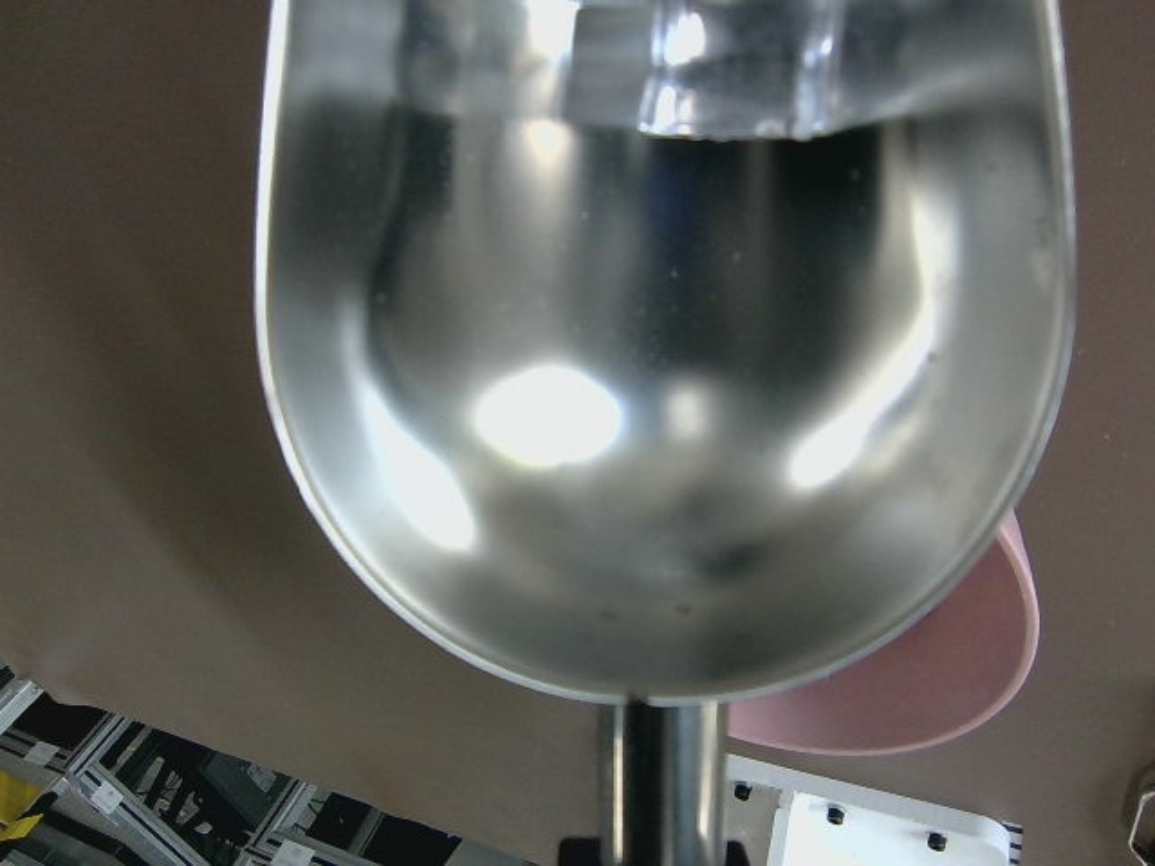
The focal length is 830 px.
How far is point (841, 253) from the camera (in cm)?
12.0
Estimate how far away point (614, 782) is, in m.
0.098
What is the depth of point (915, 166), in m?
0.119
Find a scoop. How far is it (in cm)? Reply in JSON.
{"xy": [659, 410], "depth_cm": 11.6}
